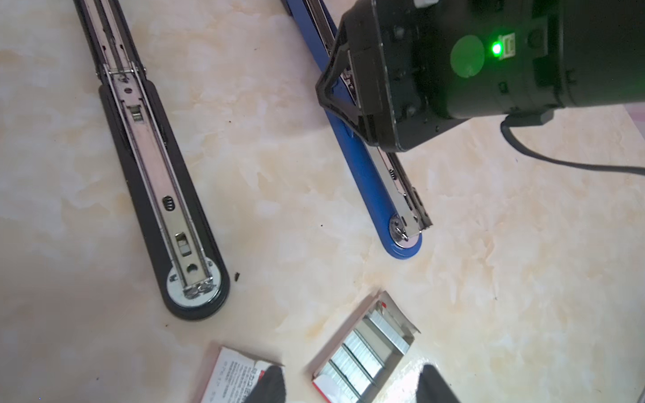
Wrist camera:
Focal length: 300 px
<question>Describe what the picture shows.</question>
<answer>A black device with a green light hangs over a pale, marbled surface holding a black stapler, a blue stapler, a small open box of staples and a piece of white printed packaging.</answer>
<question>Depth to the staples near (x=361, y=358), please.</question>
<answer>~20.6 centimetres</answer>
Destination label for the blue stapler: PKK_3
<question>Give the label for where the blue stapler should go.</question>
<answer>The blue stapler should go to PKK_3.</answer>
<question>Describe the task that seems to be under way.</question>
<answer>Someone or a robot seems to be loading staples into long staplers.</answer>
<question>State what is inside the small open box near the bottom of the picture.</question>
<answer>Strips of silvery staples are in the small open box.</answer>
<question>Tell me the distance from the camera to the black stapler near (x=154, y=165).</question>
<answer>~18.1 centimetres</answer>
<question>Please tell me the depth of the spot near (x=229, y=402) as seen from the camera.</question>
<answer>~16.7 centimetres</answer>
